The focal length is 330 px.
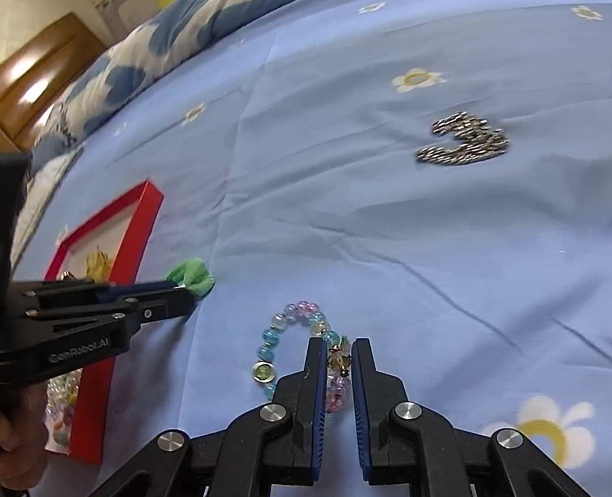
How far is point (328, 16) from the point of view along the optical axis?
1.609 ft

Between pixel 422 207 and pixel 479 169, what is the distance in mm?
47

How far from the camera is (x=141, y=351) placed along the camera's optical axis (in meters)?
0.21

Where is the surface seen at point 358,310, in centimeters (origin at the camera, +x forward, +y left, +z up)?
(16.1, -2.6, -3.1)

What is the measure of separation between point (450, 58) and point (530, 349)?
0.28m

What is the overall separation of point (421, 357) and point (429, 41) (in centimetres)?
33.8

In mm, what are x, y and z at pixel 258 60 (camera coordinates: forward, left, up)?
(472, 81, 302)

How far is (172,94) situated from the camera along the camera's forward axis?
60.4cm

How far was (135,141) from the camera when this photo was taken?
1.729 feet

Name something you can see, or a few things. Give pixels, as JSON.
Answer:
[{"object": "pastel beaded bracelet", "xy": [293, 344]}]

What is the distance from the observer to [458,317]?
0.438 feet

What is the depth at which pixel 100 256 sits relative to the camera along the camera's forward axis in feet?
0.96

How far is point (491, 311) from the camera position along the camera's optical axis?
12.7cm

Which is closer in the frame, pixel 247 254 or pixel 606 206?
pixel 606 206

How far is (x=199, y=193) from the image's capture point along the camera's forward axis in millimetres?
304

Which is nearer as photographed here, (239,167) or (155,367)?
(155,367)

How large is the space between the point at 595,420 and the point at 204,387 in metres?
0.19
